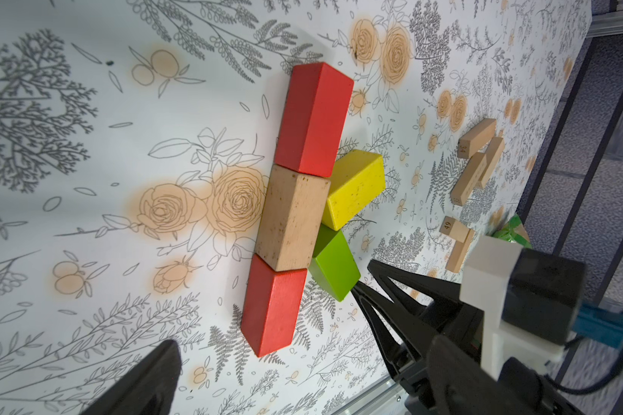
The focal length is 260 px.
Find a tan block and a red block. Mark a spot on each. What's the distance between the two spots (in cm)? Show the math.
Tan block: pixel (298, 191), depth ≈ 15.2 cm
Red block: pixel (320, 89), depth ≈ 14.3 cm
Difference in the image plane ≈ 5.5 cm
Depth difference = 15.2 − 14.3 = 0.9 cm
Straight-line distance = √(difference in the image plane² + depth difference²) = √(5.5² + 0.9²) = 5.6 cm
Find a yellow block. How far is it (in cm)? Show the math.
Position in the image: (358, 172)
Edge pixels: (350, 219), (363, 151)
Size in pixels = √((363 − 350)² + (219 − 151)²) = 69 px
Actual size ≈ 5.2 cm
Distance from the camera = focal length × actual size / size in pixels = 260 × 5.2 / 69 = 19.6 cm
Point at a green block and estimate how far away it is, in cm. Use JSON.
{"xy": [333, 267], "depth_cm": 19.4}
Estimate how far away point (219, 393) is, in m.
0.200
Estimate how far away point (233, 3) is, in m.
0.130
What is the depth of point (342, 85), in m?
0.151
